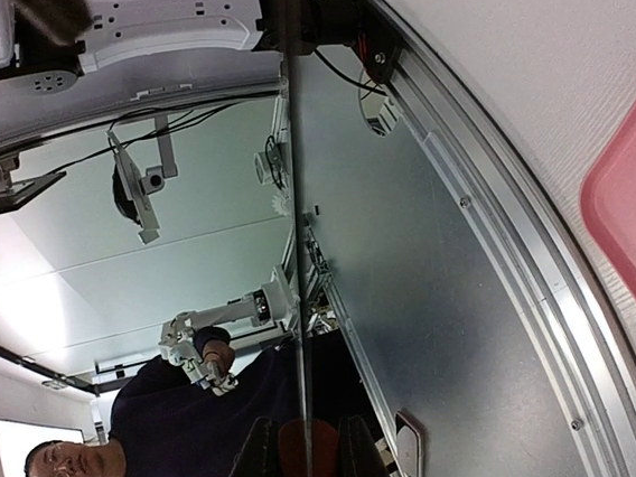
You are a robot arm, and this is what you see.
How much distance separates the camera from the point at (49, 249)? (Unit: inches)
56 in.
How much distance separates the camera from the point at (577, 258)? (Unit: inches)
10 in.
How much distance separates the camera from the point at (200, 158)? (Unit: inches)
53 in.
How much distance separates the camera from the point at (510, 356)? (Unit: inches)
14 in.
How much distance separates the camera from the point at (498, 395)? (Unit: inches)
15 in.
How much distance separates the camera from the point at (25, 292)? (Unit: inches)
63 in.
